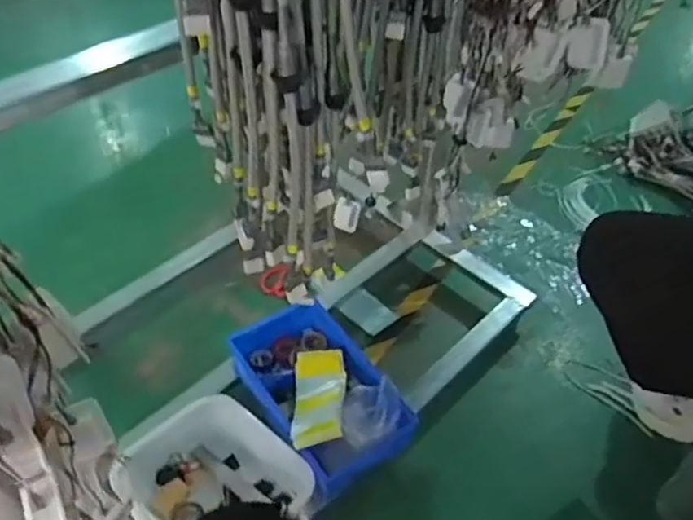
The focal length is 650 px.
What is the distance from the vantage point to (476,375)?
1.537 meters

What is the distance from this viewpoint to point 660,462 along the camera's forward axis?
1.255 m

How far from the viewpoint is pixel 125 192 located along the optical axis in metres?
2.549

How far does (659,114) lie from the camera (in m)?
1.982

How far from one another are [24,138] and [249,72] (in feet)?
7.190

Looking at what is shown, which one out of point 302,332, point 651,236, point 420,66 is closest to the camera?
point 420,66

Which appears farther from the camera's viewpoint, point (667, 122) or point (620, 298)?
point (667, 122)

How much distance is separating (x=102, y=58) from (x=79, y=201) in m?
1.981

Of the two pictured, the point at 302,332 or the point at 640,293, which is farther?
the point at 302,332

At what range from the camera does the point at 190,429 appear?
1.224m

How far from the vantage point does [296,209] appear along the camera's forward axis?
70.6 cm

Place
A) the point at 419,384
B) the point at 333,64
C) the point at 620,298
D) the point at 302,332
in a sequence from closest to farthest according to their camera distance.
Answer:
the point at 333,64 → the point at 620,298 → the point at 302,332 → the point at 419,384

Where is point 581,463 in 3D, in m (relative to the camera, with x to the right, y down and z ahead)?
(0.518, 0.447, 1.403)

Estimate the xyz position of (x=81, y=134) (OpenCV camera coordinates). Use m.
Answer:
(-0.976, -0.464, 2.444)

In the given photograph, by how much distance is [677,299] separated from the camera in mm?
1053

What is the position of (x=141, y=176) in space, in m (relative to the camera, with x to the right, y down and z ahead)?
(-0.774, -0.315, 2.491)

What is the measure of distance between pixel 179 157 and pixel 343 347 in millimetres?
1384

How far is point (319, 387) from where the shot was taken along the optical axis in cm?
118.9

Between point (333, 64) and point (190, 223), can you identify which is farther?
point (190, 223)

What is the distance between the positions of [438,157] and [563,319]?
19.91 inches

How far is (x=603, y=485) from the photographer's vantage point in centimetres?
137.5

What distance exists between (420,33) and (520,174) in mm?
1219

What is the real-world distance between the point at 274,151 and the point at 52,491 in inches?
14.70
